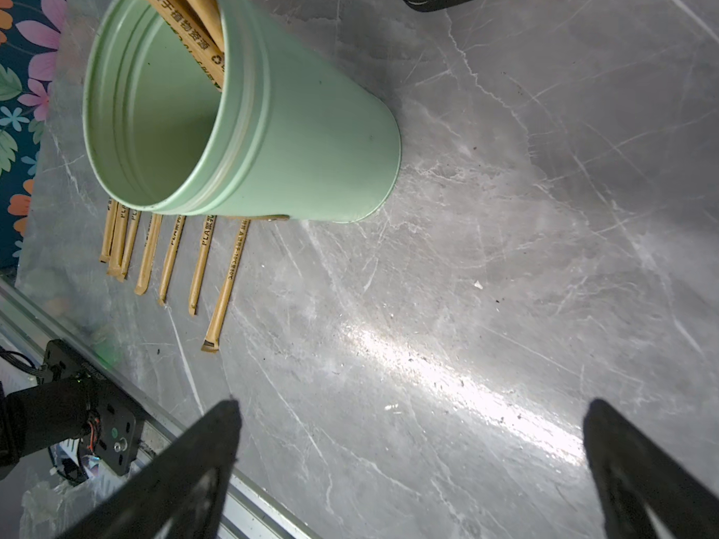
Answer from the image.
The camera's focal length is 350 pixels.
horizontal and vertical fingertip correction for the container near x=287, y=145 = left by 55 millimetres, up by 44 millimetres
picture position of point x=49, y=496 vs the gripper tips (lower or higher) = lower
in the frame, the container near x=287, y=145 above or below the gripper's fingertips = above
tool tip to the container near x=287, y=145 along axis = 99 millimetres
